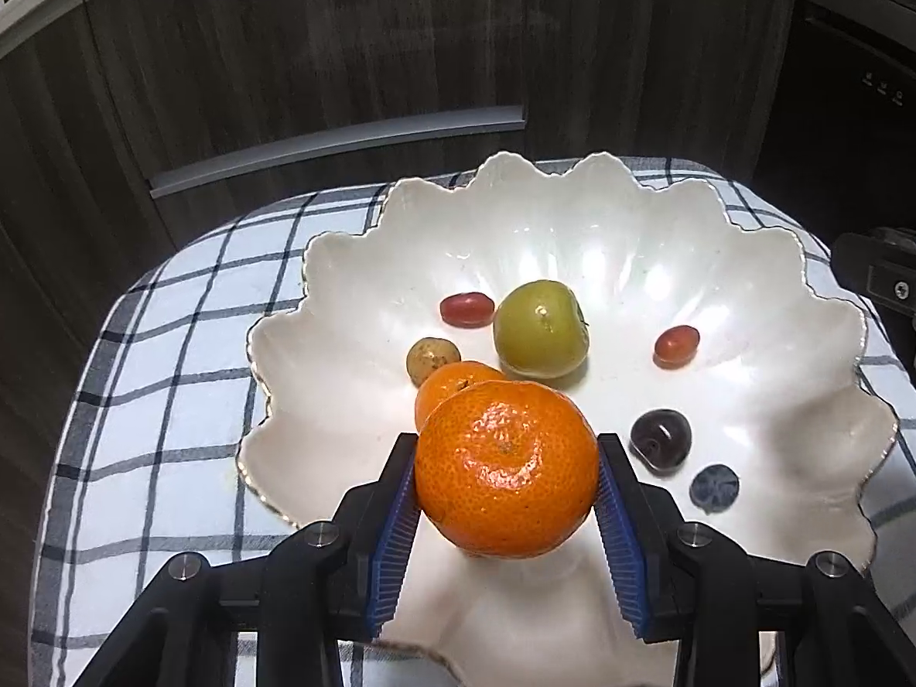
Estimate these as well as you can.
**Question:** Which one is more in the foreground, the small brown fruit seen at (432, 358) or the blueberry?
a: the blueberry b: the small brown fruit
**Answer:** a

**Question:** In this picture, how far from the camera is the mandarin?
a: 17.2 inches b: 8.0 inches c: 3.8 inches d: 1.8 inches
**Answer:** c

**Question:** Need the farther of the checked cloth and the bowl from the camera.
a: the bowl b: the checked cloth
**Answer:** b

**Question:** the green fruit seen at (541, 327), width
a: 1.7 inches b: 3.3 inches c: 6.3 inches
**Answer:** a

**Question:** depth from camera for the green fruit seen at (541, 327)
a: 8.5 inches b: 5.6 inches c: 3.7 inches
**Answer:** a

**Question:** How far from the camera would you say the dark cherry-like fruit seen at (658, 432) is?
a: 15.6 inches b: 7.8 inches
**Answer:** b

